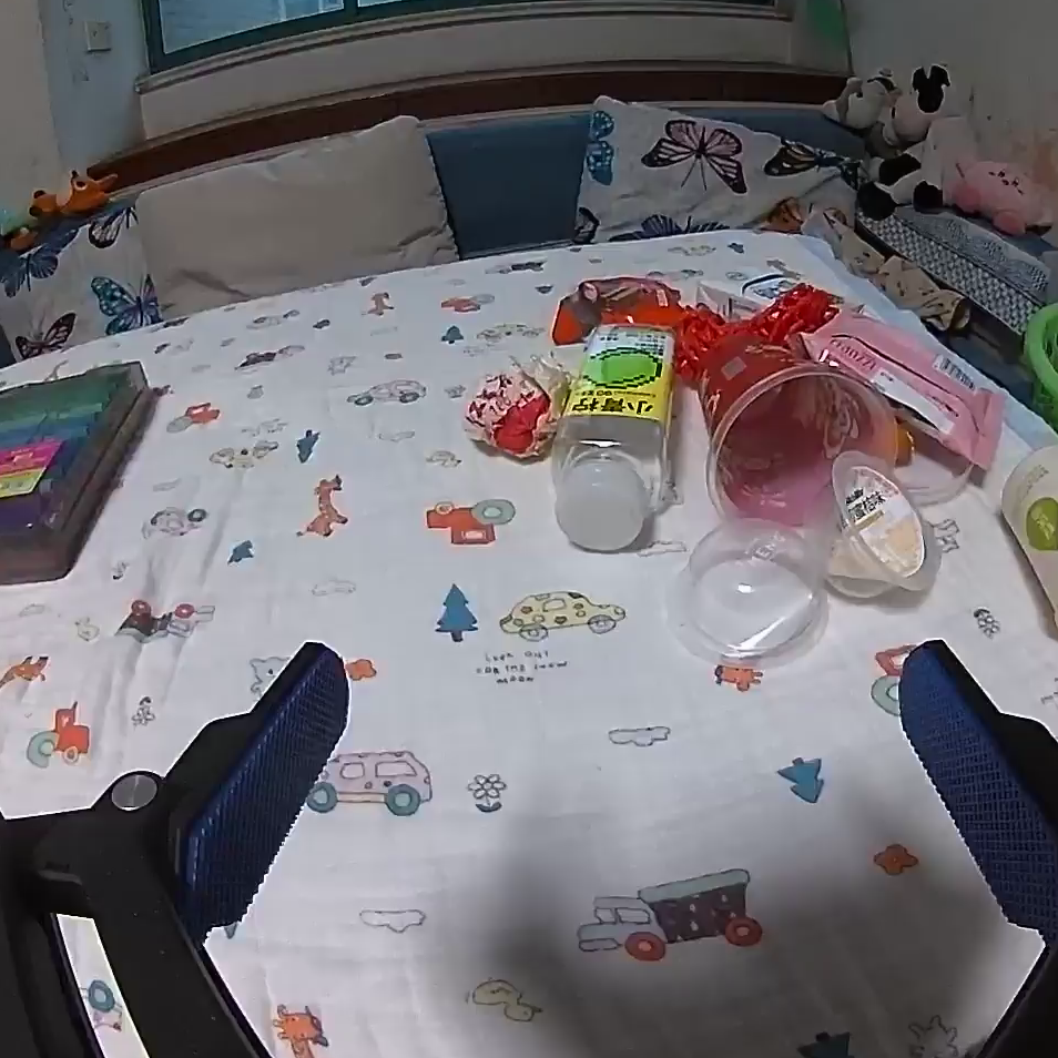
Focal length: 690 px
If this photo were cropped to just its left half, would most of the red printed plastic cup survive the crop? no
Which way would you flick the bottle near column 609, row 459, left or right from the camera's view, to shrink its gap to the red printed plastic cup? right
